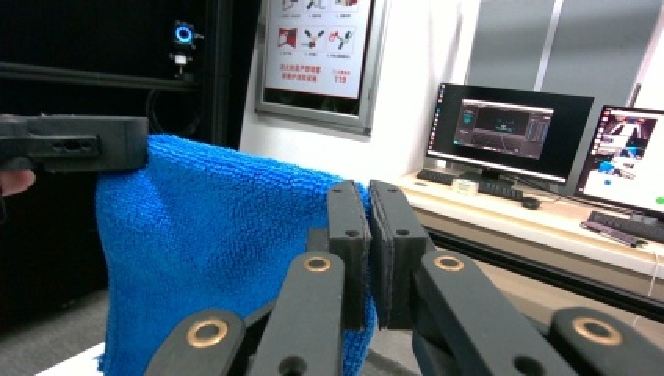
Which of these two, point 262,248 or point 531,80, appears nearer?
point 262,248

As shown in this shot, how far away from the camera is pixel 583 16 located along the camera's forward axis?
1444 mm

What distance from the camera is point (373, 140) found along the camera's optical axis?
1352mm

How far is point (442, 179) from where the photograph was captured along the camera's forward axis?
148.6 cm

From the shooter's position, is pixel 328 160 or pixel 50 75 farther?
pixel 328 160

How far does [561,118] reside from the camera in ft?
4.454

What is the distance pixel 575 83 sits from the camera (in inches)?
58.92

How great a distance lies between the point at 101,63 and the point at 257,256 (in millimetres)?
1380

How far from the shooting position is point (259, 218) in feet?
0.456

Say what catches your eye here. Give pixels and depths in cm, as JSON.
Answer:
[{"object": "blue towel", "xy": [220, 253], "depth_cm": 15.2}]

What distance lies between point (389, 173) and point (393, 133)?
0.164m

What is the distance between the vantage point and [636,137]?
120.5 centimetres

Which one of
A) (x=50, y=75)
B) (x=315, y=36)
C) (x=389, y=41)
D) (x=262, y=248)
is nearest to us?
(x=262, y=248)

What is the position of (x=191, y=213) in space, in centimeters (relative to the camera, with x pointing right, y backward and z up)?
(-6.4, -15.5, -1.2)

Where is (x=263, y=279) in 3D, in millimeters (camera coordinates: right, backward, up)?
(-28, -143, -39)

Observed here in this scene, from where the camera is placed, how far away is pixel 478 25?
169.3 cm

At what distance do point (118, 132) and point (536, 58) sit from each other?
72.87 inches

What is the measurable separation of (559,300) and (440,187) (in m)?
0.566
